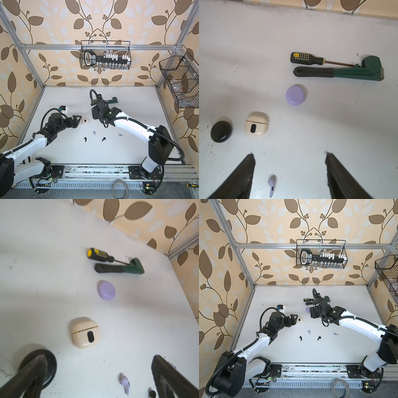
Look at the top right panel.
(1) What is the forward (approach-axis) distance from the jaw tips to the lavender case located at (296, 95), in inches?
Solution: Still 7.4 in.
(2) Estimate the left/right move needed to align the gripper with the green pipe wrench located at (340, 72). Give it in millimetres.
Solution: Estimate: 134 mm right.
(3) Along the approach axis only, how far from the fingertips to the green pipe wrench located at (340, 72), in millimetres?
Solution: 223 mm more.
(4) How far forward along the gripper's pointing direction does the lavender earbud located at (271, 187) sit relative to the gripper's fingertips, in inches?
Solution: Estimated 2.6 in.
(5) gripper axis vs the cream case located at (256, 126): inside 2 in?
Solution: no
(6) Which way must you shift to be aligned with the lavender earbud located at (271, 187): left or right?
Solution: Easy: left.
